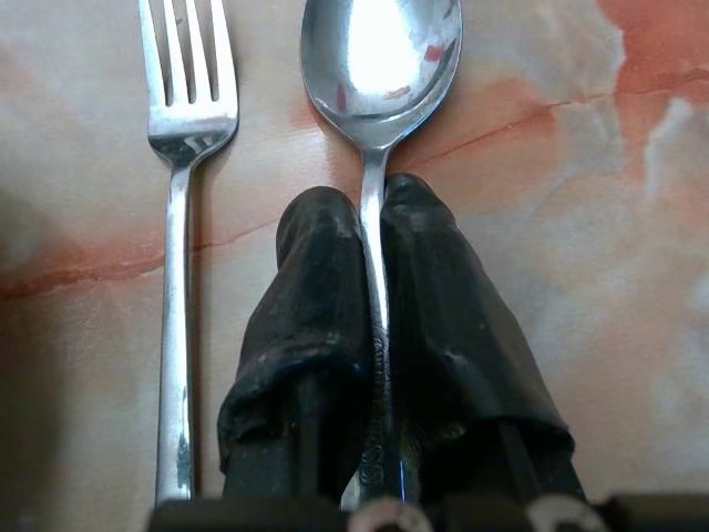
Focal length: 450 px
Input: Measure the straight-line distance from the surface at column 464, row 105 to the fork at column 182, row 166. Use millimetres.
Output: 72 mm
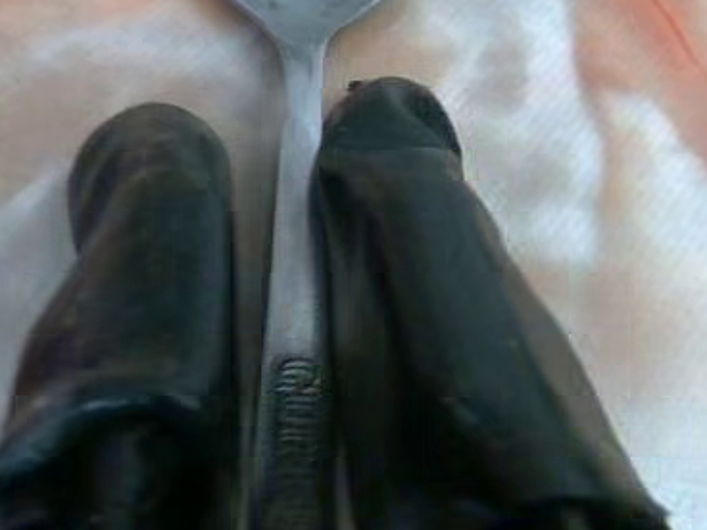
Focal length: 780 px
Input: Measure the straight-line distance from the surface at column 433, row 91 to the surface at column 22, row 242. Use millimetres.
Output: 57 mm
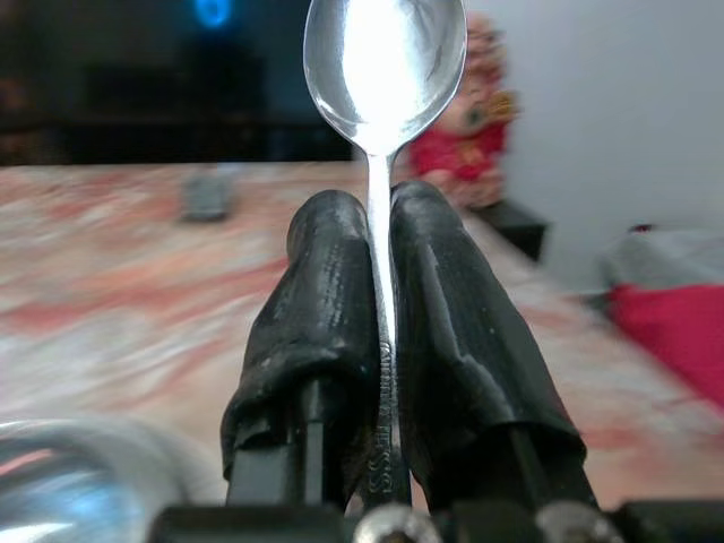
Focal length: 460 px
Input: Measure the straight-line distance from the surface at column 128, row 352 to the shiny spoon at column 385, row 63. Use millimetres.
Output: 296 mm
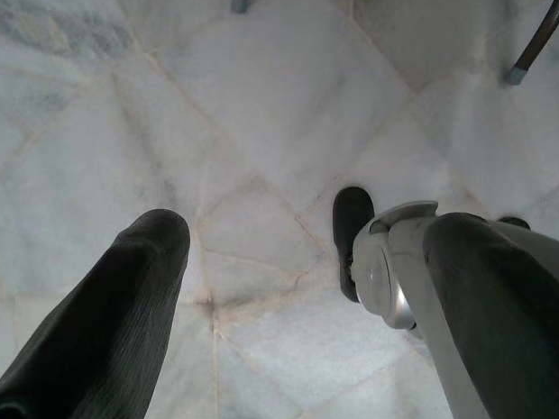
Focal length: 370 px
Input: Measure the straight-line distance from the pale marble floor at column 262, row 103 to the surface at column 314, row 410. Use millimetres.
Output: 531 mm
